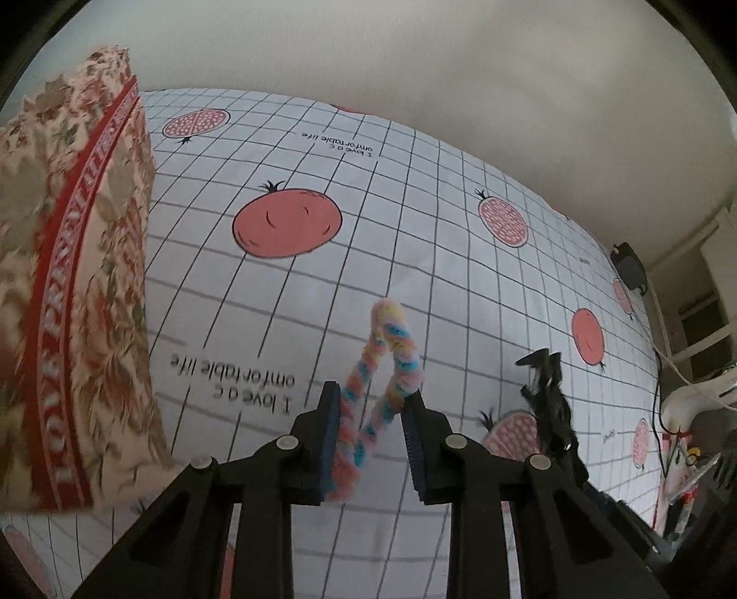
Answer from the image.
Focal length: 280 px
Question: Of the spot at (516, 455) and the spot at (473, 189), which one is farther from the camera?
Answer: I think the spot at (473, 189).

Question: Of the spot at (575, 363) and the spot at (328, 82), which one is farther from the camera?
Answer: I think the spot at (328, 82).

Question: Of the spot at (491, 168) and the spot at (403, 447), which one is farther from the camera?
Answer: I think the spot at (491, 168).

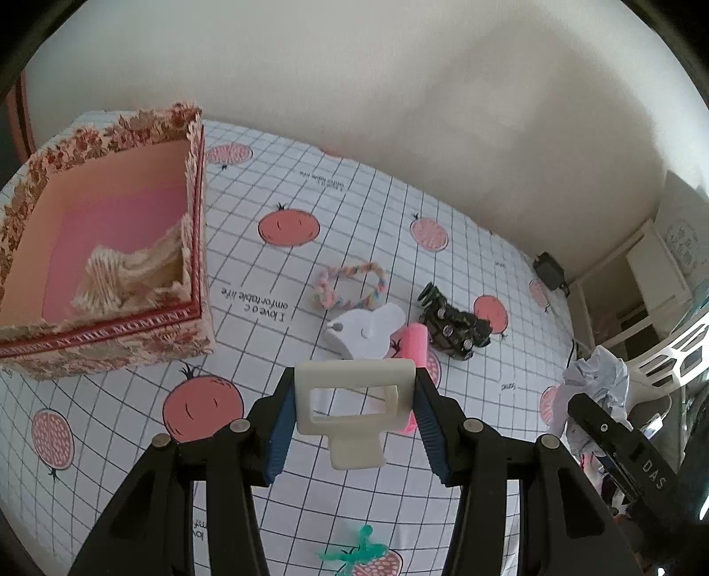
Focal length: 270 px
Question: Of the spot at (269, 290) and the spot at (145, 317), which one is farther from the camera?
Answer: I think the spot at (269, 290).

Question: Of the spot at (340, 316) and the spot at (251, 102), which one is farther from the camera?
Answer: I think the spot at (251, 102).

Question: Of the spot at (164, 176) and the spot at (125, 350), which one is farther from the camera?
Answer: I think the spot at (164, 176).

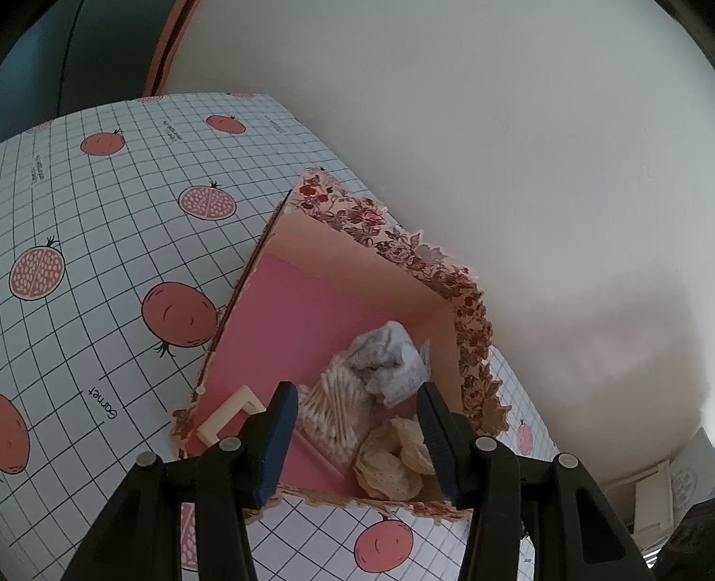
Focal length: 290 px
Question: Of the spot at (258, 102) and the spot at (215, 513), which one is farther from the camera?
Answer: I think the spot at (258, 102).

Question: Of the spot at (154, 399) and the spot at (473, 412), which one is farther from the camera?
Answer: I think the spot at (473, 412).

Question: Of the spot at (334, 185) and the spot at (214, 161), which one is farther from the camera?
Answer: I think the spot at (214, 161).

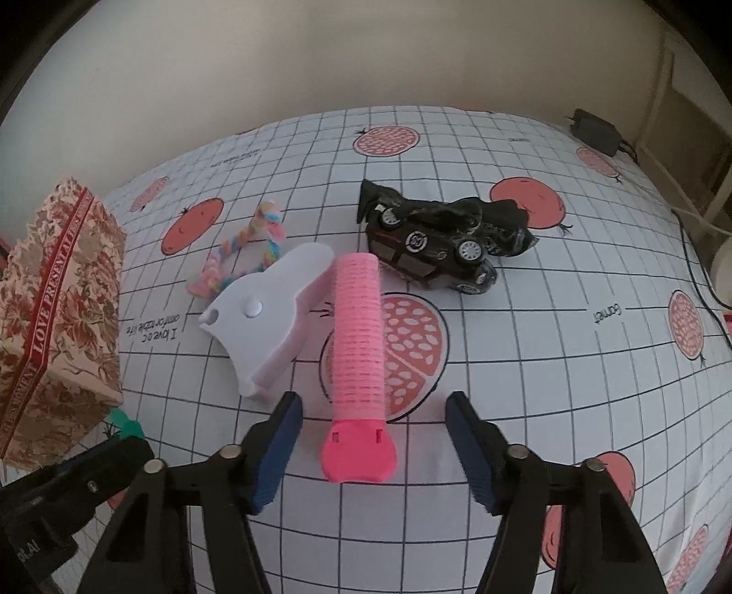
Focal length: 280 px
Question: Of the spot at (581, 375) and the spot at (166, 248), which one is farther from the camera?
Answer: I think the spot at (166, 248).

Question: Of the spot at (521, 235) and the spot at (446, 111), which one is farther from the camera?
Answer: I think the spot at (446, 111).

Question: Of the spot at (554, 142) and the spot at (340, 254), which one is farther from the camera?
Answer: I think the spot at (554, 142).

